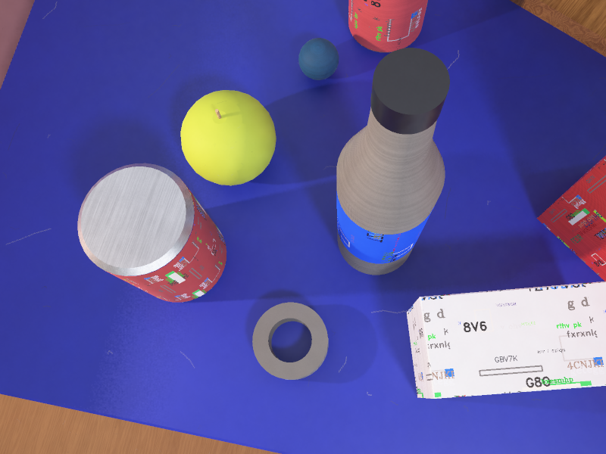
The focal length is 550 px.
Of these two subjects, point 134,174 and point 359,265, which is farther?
point 359,265

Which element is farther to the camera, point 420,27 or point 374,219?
point 420,27

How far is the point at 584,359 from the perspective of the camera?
1.081ft

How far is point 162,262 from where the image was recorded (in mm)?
328

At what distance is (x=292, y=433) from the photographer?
39.7cm

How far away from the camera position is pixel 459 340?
337 millimetres

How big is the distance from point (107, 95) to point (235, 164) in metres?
0.168

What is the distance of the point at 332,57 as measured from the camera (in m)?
0.454

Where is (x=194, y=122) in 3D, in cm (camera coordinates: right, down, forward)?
(-8.0, -7.8, 40.3)

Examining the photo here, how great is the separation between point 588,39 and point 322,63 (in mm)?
230

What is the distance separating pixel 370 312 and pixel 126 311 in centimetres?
19.2

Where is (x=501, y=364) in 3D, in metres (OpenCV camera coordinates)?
(0.120, 0.084, 0.332)

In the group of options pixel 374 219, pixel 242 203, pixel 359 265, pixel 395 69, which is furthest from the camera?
pixel 242 203

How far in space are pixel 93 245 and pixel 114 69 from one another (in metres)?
0.231

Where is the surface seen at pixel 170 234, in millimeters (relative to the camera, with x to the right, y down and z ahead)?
(-80, 4, 331)

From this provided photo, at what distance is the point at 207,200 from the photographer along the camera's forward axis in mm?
454

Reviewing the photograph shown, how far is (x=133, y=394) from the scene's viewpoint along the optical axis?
0.412 metres

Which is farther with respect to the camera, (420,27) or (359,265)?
(420,27)

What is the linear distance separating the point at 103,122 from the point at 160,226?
0.646 ft

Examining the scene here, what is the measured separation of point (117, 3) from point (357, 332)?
0.380 metres

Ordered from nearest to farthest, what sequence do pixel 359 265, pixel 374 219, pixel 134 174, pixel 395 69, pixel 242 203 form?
1. pixel 395 69
2. pixel 374 219
3. pixel 134 174
4. pixel 359 265
5. pixel 242 203

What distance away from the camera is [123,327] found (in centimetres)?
42.8

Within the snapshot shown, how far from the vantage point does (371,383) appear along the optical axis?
403 millimetres
